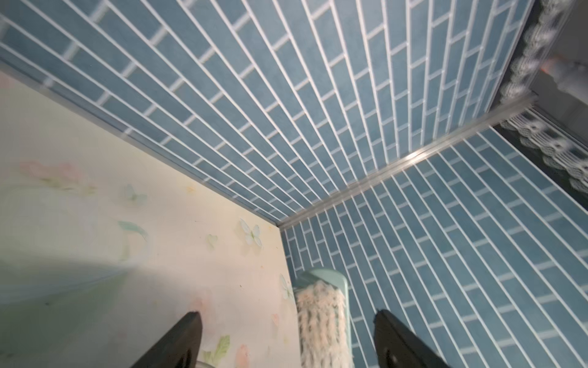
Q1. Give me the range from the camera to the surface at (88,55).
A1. 0.336 m

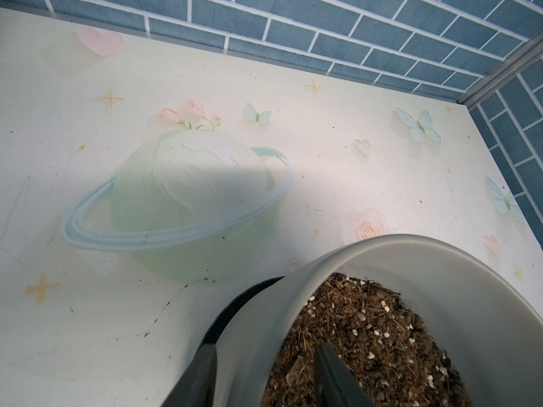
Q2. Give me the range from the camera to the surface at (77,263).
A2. 0.209 m

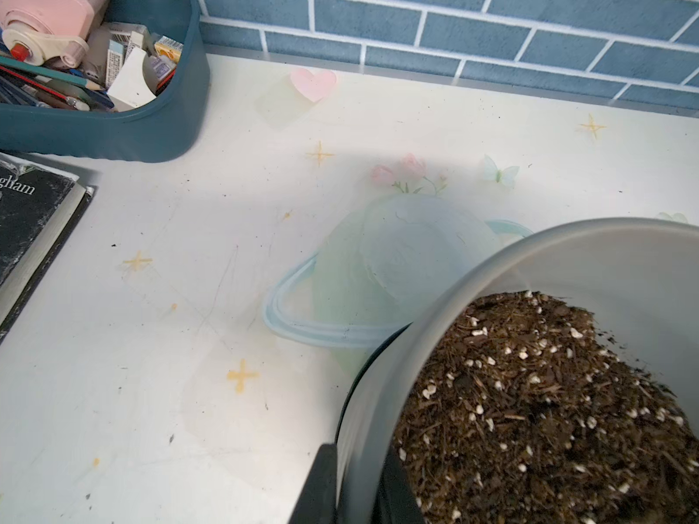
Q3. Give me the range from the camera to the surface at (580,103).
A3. 0.376 m

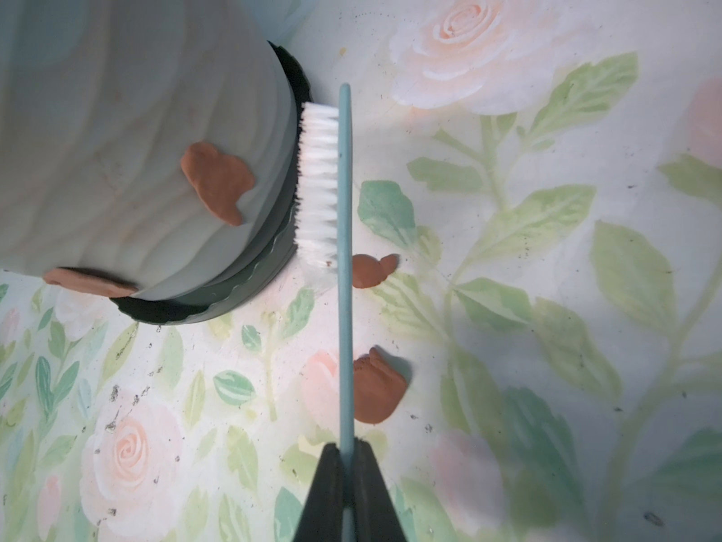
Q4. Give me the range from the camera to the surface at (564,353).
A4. 0.144 m

